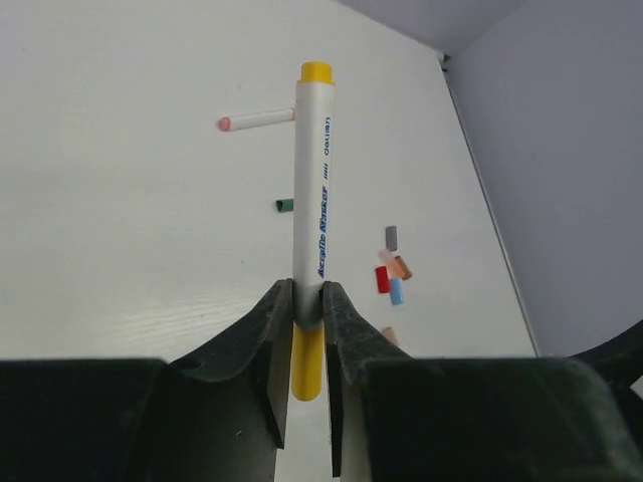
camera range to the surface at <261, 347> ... 3.3 inches
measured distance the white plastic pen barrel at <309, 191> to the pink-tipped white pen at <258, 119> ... 12.1 inches
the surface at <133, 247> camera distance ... 11.9 inches
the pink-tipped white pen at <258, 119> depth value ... 16.3 inches
